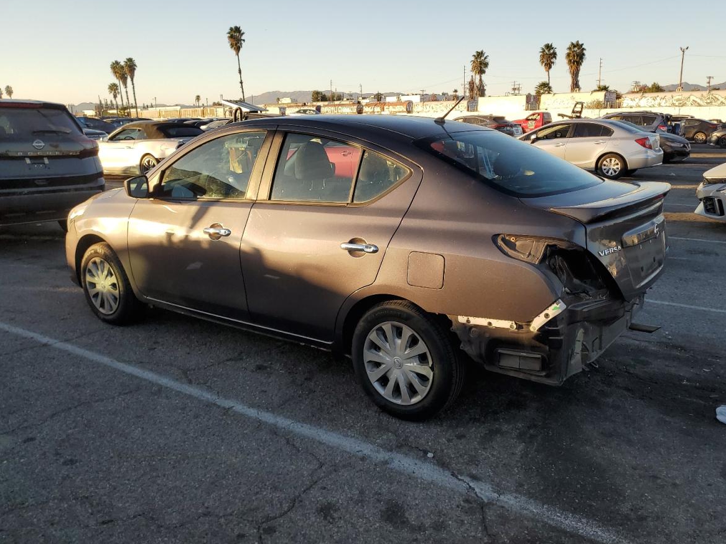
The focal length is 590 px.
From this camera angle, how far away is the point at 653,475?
2900mm

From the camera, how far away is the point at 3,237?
9.09m

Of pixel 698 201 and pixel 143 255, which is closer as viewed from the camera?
pixel 143 255

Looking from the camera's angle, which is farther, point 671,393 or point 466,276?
point 671,393

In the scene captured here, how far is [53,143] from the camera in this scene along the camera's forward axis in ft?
25.6

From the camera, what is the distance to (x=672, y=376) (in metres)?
3.93

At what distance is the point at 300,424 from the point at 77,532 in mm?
1263

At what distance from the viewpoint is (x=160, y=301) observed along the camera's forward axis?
4.65 m

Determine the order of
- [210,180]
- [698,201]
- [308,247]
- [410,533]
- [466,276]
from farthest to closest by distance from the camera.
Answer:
[698,201] > [210,180] > [308,247] > [466,276] > [410,533]

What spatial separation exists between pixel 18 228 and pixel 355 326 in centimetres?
872

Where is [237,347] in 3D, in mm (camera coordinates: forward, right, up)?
(4633, -977, -593)

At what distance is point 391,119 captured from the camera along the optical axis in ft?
12.9

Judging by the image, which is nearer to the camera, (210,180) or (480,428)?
(480,428)

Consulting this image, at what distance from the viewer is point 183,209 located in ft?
14.3

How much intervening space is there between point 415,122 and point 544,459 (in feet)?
7.31

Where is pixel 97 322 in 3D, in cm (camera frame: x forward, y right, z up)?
(523, -233, -45)

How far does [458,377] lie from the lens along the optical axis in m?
3.22

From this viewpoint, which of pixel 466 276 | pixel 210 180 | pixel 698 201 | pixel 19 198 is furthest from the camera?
pixel 698 201

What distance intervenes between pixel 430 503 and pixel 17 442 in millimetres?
2311

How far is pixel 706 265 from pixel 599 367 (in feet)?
11.8

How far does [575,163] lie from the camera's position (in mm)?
14515

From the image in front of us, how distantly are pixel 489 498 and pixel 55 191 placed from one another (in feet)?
23.5

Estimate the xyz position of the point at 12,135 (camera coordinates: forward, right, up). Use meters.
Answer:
(7.47, -4.39, 1.71)
